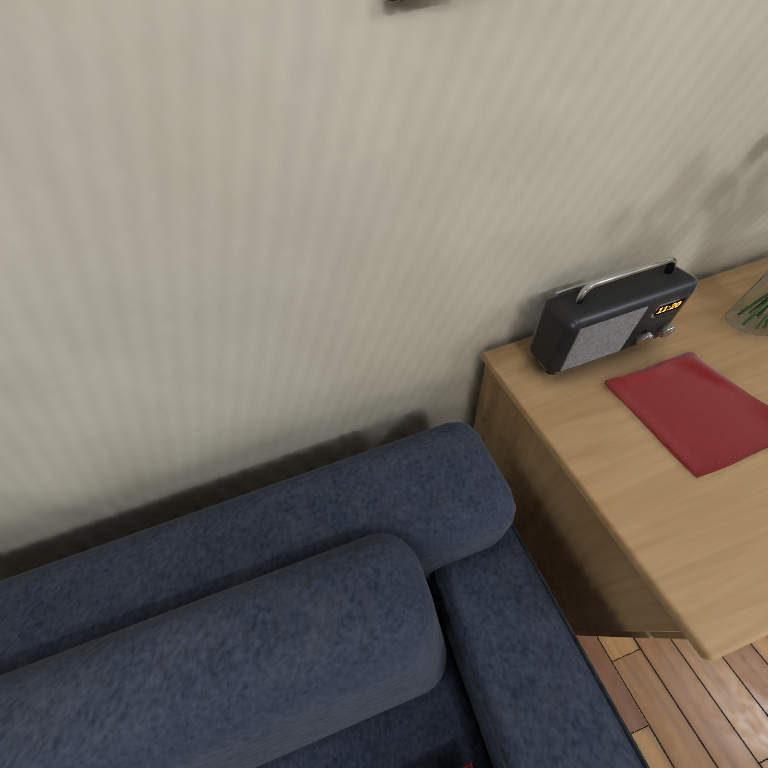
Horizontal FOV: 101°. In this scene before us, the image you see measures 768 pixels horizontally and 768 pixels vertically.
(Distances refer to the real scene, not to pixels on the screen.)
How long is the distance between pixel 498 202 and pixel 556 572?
0.79m

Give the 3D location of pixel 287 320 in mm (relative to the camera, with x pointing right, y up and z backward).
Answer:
(-154, 102, -503)

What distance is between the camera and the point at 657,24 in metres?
0.36

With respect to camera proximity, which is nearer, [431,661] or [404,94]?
[404,94]

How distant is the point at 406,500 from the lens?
504mm

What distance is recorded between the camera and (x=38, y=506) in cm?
64.6

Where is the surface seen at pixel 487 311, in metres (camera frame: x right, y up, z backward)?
(0.207, 0.145, -0.630)

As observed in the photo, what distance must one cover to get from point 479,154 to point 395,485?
49.1 cm

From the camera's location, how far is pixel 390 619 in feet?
1.18

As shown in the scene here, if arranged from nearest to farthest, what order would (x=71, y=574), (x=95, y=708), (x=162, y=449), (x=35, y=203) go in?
(x=35, y=203), (x=95, y=708), (x=71, y=574), (x=162, y=449)

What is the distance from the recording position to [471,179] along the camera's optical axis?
16.91 inches

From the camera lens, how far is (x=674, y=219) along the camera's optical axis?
1.976ft

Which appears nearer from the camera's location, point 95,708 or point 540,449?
point 95,708

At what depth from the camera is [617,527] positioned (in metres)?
0.46

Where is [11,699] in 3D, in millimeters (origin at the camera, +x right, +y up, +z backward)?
(-433, -367, -366)

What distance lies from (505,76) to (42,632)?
3.133 feet

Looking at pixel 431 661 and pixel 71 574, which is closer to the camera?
pixel 431 661

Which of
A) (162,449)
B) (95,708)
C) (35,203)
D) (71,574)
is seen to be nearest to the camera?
(35,203)

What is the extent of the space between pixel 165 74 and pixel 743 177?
91.1 centimetres

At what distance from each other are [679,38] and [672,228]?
0.34 meters

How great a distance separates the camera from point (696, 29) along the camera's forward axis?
38.1 cm

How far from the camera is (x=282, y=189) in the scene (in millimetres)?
371

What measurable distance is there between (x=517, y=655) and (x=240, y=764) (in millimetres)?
440
